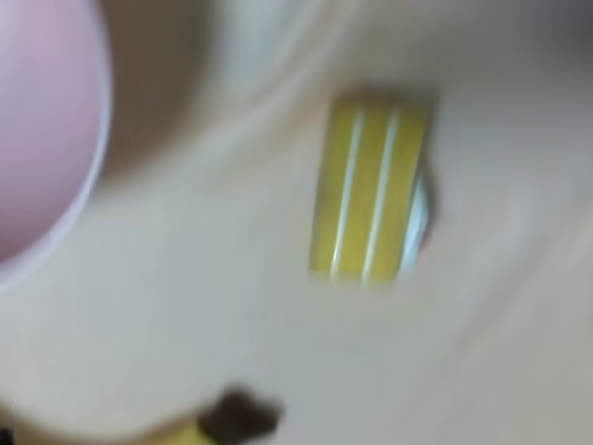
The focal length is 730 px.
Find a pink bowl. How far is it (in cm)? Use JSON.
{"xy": [5, 78], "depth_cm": 26.4}
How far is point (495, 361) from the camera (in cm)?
30.4
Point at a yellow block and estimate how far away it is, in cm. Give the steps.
Location: (371, 217)
Edge pixels: (363, 281), (388, 97)
Apparent size = sqrt((388 - 363)**2 + (281 - 97)**2) = 186 px
Actual size ~ 6.9 cm
Depth = focal length * actual size / apparent size = 730 * 6.9 / 186 = 27.1 cm
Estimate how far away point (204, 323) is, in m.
0.30
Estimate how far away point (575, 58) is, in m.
0.27
